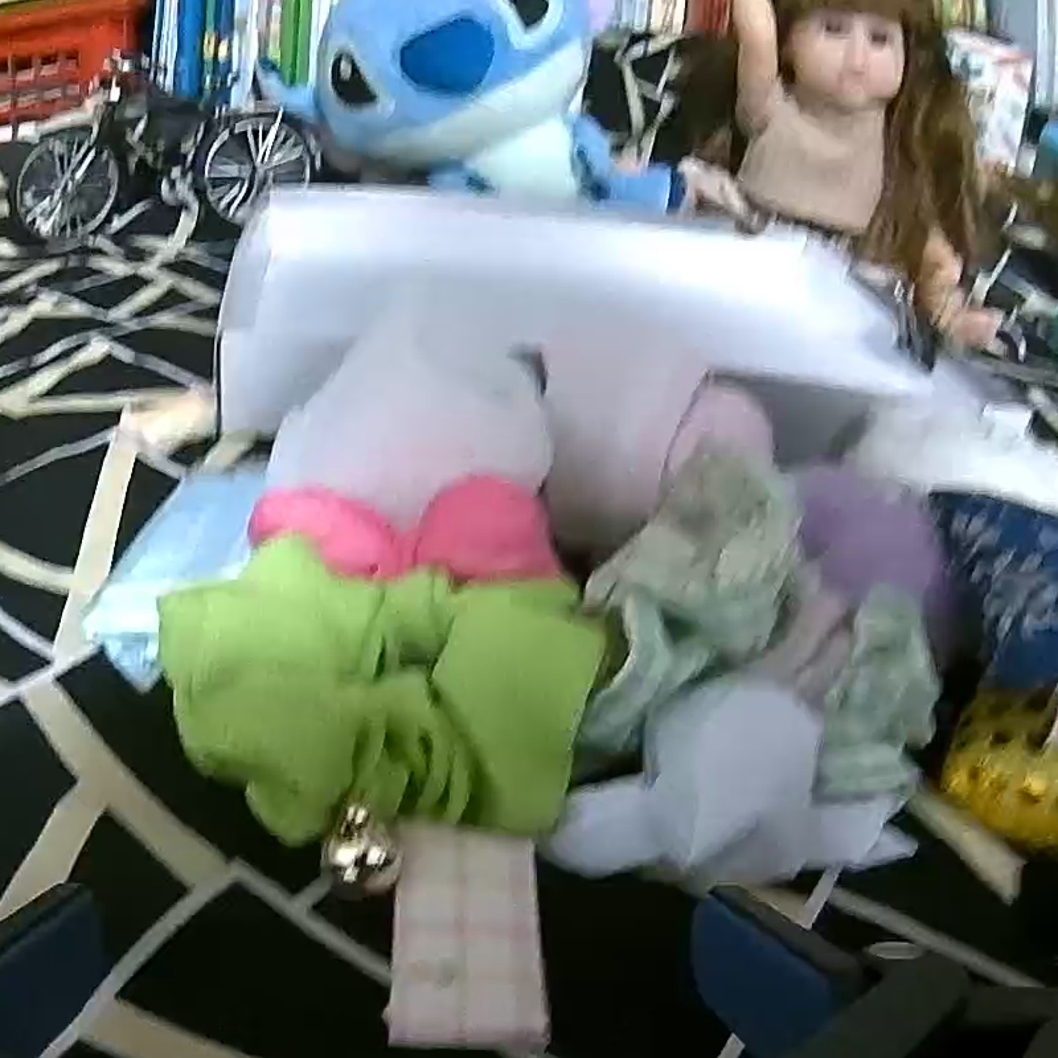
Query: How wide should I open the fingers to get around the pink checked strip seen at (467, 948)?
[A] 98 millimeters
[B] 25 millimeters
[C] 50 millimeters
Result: [B]
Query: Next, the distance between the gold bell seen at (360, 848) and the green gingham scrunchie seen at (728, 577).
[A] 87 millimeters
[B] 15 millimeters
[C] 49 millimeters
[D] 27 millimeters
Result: [A]
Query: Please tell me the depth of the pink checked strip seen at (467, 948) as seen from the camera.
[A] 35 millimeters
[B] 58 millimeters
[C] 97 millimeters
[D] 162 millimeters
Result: [D]
